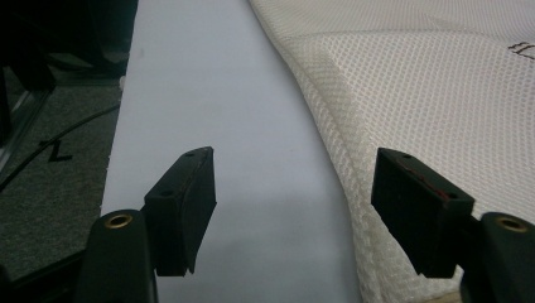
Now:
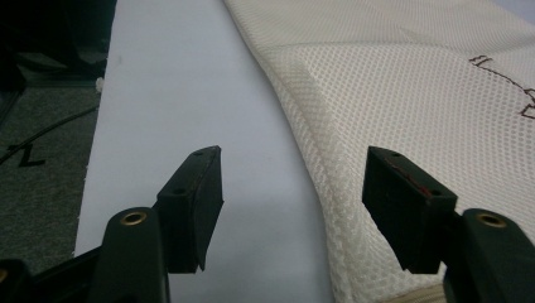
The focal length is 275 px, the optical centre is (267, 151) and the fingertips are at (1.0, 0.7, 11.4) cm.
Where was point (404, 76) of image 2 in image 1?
[435, 65]
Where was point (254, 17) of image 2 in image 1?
[275, 8]
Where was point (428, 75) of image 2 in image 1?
[461, 64]
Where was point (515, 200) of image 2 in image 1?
out of view
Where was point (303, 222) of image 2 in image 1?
[328, 217]
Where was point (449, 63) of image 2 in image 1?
[486, 51]
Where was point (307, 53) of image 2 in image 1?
[331, 42]
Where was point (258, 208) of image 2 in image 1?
[279, 202]
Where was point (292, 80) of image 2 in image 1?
[315, 70]
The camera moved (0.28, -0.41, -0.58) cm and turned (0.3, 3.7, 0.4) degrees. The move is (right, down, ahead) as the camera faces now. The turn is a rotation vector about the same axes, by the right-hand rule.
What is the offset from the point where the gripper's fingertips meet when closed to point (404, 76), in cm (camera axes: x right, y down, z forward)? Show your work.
Same point in image 1: (435, 65)
Lens distortion: small
Corrected for the turn = (435, 65) rotated by (-0.3, -3.7, -0.4) degrees = (411, 69)
Shift in x = 411 - 404 = 7 px, too small to triangulate
Estimated depth ~ 22.5 cm
Right of the camera = (x - centre x) * depth / focal length = (404 - 267) * 22.5 / 275 = 11.2 cm
Down from the camera = (y - centre y) * depth / focal length = (76 - 151) * 22.5 / 275 = -6.1 cm
From the fingertips = (right, down, depth) - fingertips = (11.2, -6.1, 22.5) - (1.0, 0.7, 11.4) = (10.2, -6.8, 11.1) cm
Between the fingers? no
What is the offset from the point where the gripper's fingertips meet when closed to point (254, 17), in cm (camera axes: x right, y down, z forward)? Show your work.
Same point in image 1: (275, 8)
Lens distortion: small
Corrected for the turn = (275, 8) rotated by (-0.3, -3.7, -0.4) degrees = (256, 10)
Shift in y = 10 - 17 = -7 px, too small to triangulate
Estimated depth ~ 27.5 cm
Right of the camera ~ -1.4 cm
Down from the camera ~ -13.6 cm
From the fingertips = (right, down, depth) - fingertips = (-1.4, -13.6, 27.5) - (1.0, 0.7, 11.4) = (-2.4, -14.3, 16.1) cm
Between the fingers? no
